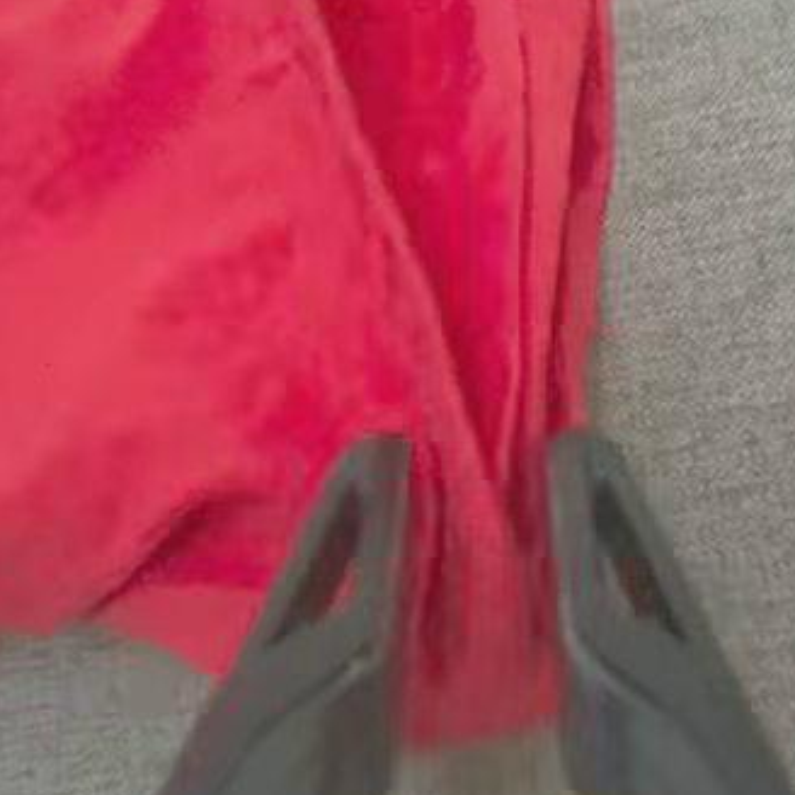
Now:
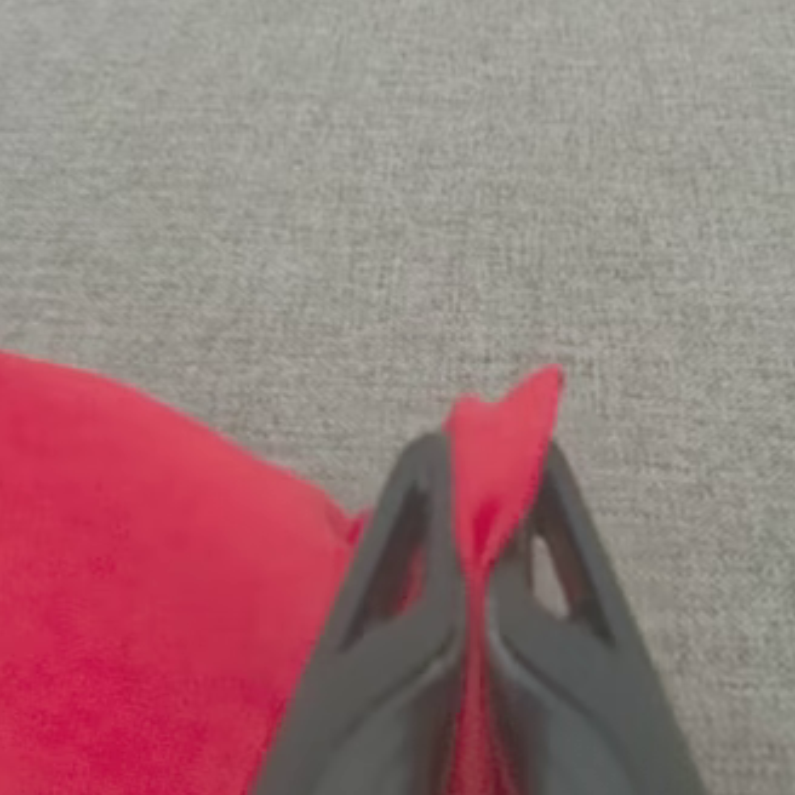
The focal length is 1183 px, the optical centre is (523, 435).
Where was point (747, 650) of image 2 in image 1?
out of view
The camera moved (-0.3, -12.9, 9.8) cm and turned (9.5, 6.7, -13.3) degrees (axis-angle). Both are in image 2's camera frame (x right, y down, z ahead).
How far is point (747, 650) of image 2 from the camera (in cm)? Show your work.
Match in image 1: out of view, so can't triangulate
Depth: about 12.9 cm
